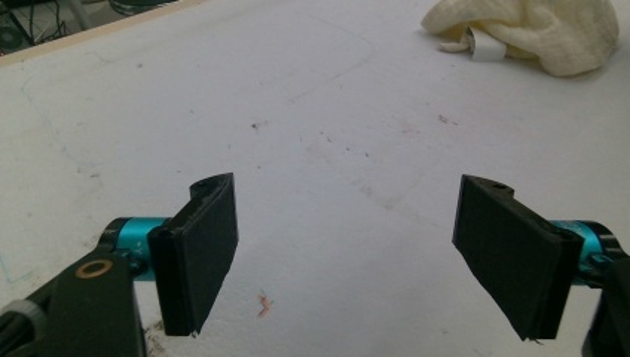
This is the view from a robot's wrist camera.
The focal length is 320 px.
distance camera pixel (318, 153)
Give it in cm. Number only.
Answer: 23.0
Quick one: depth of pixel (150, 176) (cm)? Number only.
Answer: 21.9
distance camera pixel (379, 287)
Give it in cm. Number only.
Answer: 16.7
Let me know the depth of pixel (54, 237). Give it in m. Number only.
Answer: 0.188
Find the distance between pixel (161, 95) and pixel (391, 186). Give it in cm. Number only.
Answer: 21.1
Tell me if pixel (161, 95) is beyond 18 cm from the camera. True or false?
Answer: True
